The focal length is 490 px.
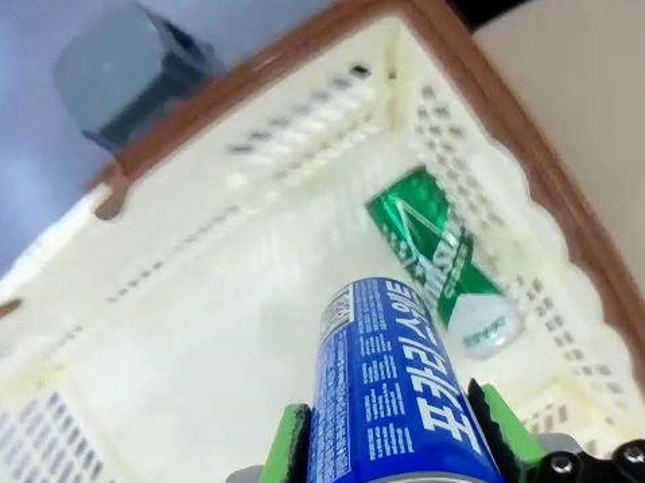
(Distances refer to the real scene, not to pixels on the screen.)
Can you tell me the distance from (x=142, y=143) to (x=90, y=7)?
117.7 centimetres

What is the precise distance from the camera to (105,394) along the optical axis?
39.2cm

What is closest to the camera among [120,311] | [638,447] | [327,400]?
[638,447]

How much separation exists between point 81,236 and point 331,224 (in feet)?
0.672

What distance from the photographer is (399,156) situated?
1.172ft

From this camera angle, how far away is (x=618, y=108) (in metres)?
0.340

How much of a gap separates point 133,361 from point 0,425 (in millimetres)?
131

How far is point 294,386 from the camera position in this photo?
1.203 feet

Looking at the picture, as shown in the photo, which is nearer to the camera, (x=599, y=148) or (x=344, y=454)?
(x=344, y=454)

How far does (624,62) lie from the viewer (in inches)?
13.37

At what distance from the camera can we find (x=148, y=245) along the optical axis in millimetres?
271

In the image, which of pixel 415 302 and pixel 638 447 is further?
pixel 415 302

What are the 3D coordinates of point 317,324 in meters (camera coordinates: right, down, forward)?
(-0.004, 0.063, 0.365)

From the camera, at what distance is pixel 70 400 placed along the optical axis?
38.8 centimetres

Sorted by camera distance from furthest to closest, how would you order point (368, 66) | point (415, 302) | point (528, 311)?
point (528, 311)
point (368, 66)
point (415, 302)

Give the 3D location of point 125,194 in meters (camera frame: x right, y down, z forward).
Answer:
(-0.079, -0.020, 0.186)

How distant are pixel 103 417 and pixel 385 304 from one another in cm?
34.2

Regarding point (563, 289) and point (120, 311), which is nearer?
point (563, 289)

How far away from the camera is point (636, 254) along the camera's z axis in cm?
33.4

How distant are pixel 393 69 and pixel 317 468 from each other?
0.200 metres

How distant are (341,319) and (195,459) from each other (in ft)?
0.929

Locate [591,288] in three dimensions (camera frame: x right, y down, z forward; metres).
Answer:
(0.098, 0.016, 0.159)

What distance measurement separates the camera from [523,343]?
33.2 cm
